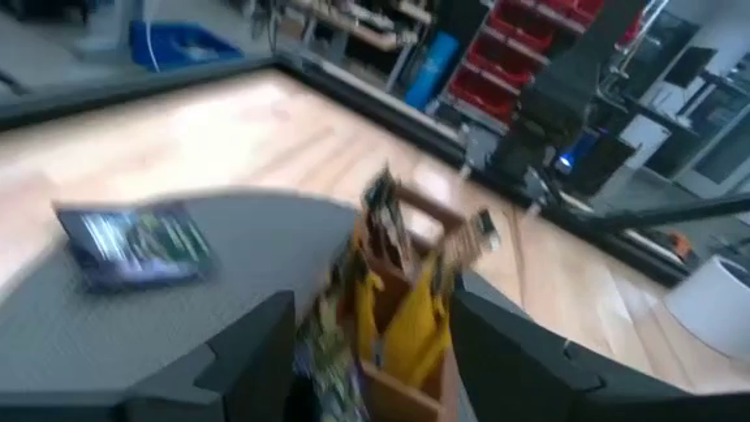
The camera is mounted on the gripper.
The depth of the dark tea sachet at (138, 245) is 23.4 cm.
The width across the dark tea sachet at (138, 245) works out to 7.3 cm.
